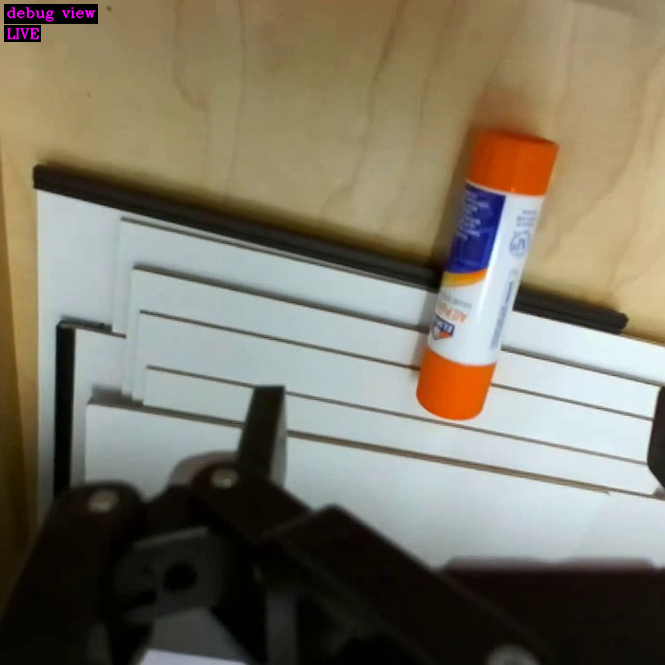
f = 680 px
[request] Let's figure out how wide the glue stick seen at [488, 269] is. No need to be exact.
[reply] approximately 28 millimeters
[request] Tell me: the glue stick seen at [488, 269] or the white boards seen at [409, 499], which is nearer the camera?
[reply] the glue stick
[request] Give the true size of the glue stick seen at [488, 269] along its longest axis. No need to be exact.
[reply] approximately 112 millimeters
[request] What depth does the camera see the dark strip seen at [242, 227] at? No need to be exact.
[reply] approximately 250 millimeters
